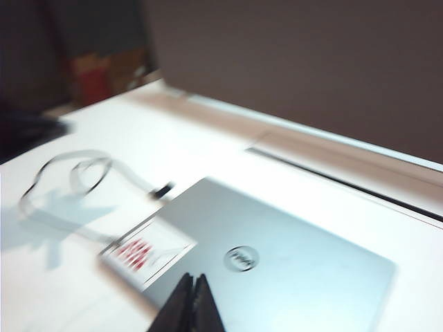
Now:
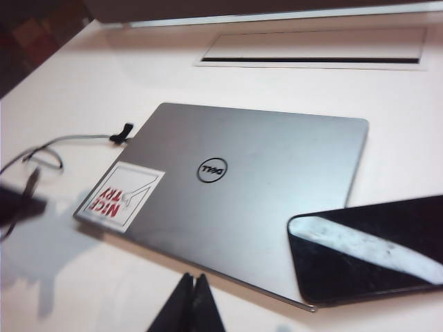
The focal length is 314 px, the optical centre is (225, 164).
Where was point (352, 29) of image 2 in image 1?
[388, 172]
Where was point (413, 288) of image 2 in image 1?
out of view
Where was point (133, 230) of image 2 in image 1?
[153, 293]
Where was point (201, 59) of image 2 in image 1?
[247, 148]
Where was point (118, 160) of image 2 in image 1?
[157, 214]
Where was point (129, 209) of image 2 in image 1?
[154, 269]
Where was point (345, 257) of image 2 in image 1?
out of view
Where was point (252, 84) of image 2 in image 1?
[290, 189]
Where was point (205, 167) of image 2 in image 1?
[235, 253]
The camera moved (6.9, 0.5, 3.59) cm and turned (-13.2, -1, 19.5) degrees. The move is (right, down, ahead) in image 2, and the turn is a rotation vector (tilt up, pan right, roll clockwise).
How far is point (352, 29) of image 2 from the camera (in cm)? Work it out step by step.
Same point in image 1: (388, 172)
Lens distortion: small
With the camera's turn undone = (388, 172) rotated by (13.2, 1, -19.5) degrees = (382, 40)
Parallax in x = 382 - 352 = 30 px
Pixels from centre = 382 - 225 = 157 px
Depth = (focal length * move right - pixels from centre * move ahead) / parallax = (314 * 6.9 - 157 * 3.59) / 30 = (2166.6 - 563.63) / 30 = 1602.97 / 30 = 53.4 cm
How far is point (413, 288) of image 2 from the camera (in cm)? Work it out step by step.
Same point in image 1: out of view, so can't triangulate
Depth by eye ≈ 25.0 cm
